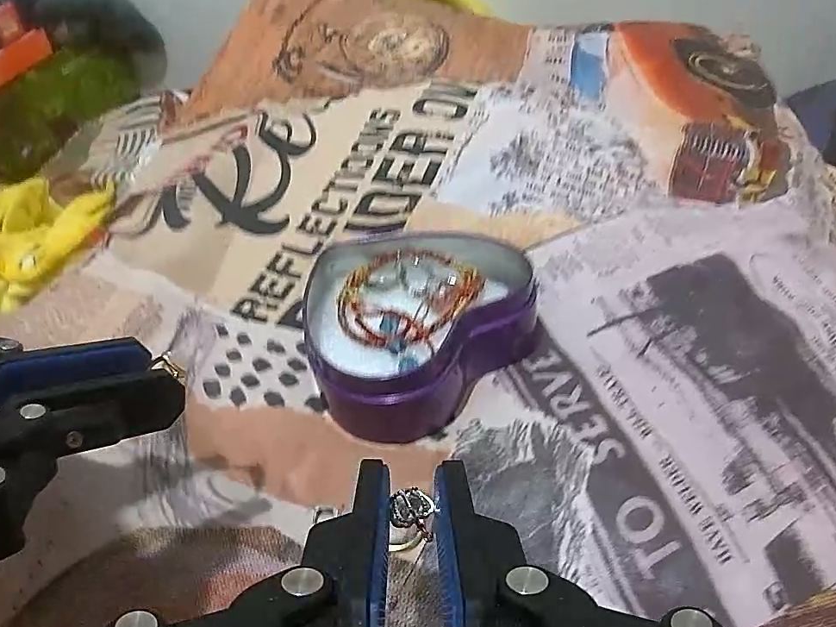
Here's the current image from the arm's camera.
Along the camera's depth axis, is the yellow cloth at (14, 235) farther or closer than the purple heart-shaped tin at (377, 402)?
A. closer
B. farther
B
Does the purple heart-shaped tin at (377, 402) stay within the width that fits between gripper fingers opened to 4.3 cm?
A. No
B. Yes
A
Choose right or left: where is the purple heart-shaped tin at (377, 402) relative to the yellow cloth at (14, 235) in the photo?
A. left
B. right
B
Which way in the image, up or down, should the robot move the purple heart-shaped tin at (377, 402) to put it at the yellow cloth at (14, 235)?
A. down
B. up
B
